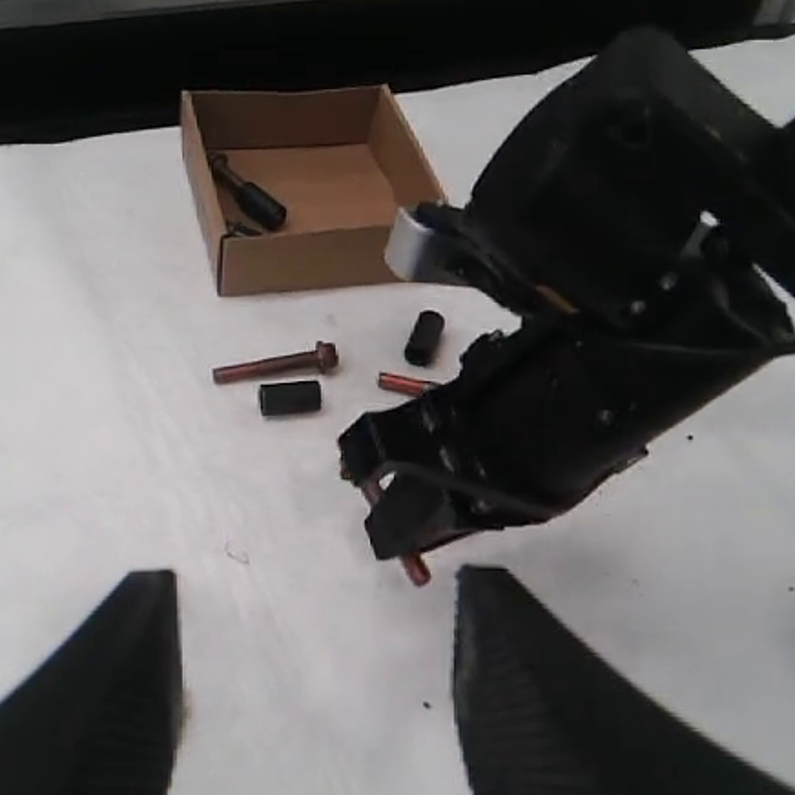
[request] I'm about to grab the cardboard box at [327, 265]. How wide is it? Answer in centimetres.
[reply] 15.9 centimetres.
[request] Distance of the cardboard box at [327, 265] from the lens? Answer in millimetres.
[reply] 557 millimetres.
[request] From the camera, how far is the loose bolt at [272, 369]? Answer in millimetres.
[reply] 515 millimetres.
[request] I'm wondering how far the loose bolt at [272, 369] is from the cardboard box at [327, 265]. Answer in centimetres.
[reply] 8.4 centimetres.
